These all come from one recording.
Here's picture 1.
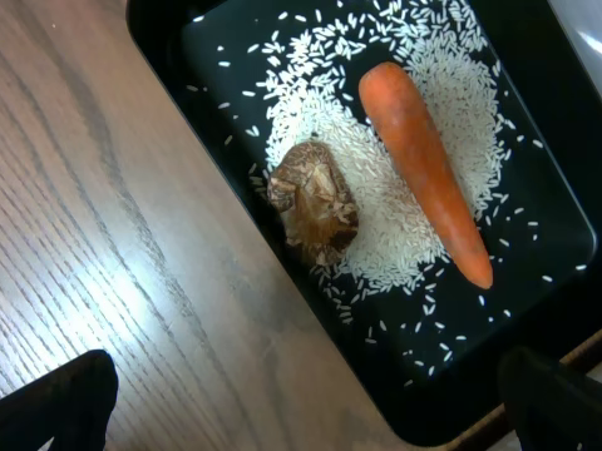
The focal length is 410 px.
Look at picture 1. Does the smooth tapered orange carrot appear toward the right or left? Right
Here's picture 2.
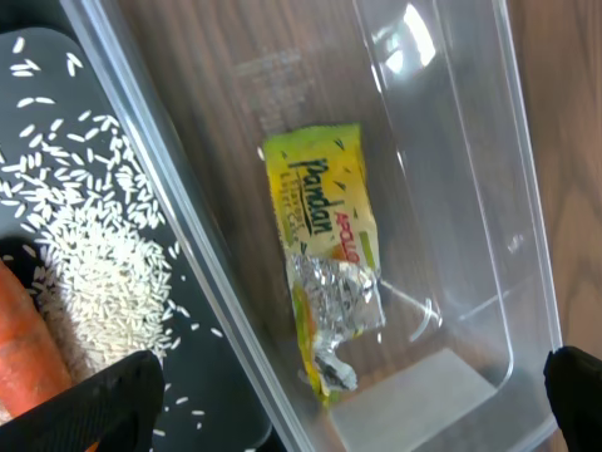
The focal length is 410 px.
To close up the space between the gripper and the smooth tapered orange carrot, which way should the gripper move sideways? Left
